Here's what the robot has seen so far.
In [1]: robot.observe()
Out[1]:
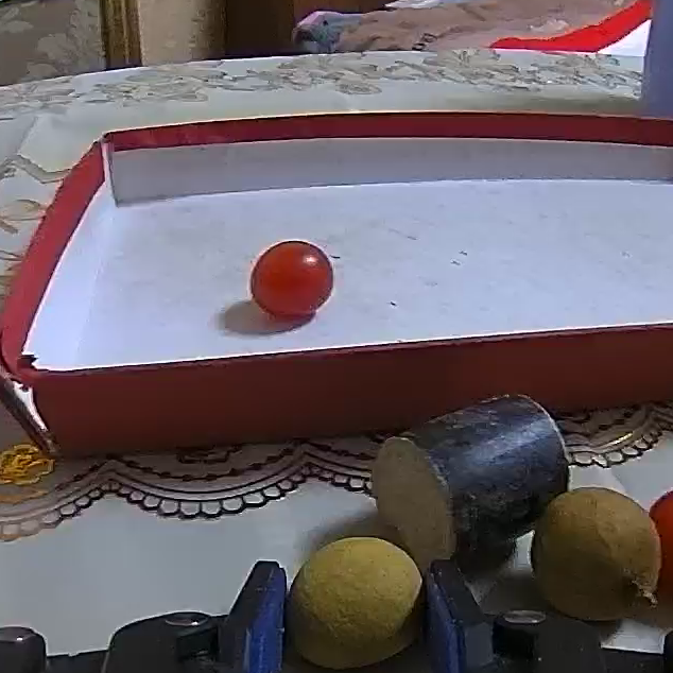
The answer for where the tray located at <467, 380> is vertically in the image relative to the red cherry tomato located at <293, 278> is down.
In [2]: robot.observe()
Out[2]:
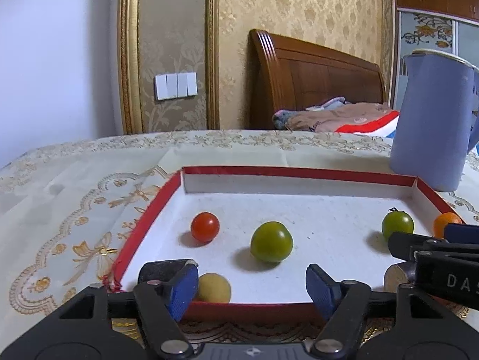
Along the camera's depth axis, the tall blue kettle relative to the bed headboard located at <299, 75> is closer.
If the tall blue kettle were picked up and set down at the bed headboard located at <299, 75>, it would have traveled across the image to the left.
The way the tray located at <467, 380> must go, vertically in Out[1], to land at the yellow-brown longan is down.
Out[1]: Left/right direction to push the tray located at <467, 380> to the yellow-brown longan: left.
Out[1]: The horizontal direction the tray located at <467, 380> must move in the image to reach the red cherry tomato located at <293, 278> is left.
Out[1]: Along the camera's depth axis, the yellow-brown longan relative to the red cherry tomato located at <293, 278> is closer.
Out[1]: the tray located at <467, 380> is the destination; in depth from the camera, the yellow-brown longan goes farther
